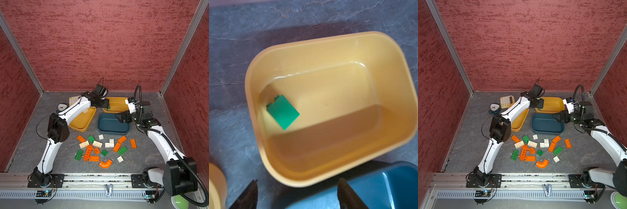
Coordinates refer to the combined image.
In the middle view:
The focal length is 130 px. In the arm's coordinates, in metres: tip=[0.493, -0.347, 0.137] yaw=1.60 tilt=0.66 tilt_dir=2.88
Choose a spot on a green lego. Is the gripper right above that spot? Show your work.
Green lego: pixel (283, 112)
Going straight down, the gripper lands at: (282, 158)
Error right in the picture ≈ -0.003 m
Error up in the picture ≈ 0.065 m
Picture right, in the arm's axes = (cos(yaw), sin(yaw)) = (cos(1.60), sin(1.60)) = (-0.029, 1.000)
Picture up, in the arm's axes = (-sin(yaw), cos(yaw)) = (-1.000, -0.029)
Move = error right * picture right + error up * picture up = -0.003 * (-0.029, 1.000) + 0.065 * (-1.000, -0.029) = (-0.065, -0.005) m
Goal = tip + move = (0.493, -0.347) + (-0.065, -0.005) = (0.428, -0.352) m
Length of the move = sqrt((-0.065)^2 + (-0.005)^2) = 0.065 m
Lined up (within 0.02 m)? 0.065 >= 0.02, so no
